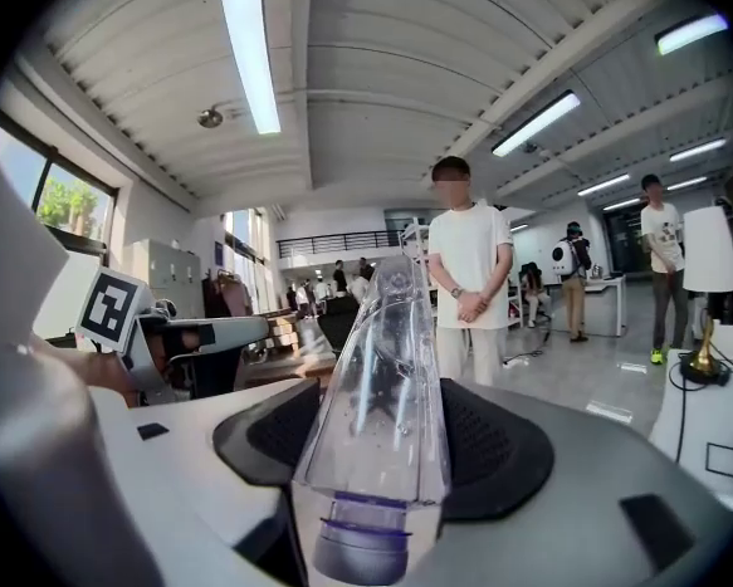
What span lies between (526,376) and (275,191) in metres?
3.847

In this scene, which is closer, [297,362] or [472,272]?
[472,272]

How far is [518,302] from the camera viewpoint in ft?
9.549

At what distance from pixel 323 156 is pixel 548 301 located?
431.4 centimetres

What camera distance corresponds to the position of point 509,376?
5.098ft

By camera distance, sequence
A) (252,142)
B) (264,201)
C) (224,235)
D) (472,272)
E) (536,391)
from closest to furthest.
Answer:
(472,272) → (536,391) → (252,142) → (264,201) → (224,235)

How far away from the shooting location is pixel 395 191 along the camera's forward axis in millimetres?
2943

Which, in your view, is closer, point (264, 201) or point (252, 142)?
point (252, 142)

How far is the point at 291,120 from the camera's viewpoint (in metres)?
1.432

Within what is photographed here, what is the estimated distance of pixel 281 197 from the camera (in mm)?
2525

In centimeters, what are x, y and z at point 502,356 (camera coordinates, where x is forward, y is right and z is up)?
(84.0, 71.3, -34.0)

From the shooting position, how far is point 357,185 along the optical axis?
2.782m

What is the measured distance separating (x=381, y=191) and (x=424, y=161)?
0.832m

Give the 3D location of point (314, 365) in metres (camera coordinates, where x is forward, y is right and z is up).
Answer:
(2.459, -0.702, -0.968)

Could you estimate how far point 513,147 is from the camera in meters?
1.486

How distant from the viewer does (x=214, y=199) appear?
230.5 cm

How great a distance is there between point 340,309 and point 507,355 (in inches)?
84.85
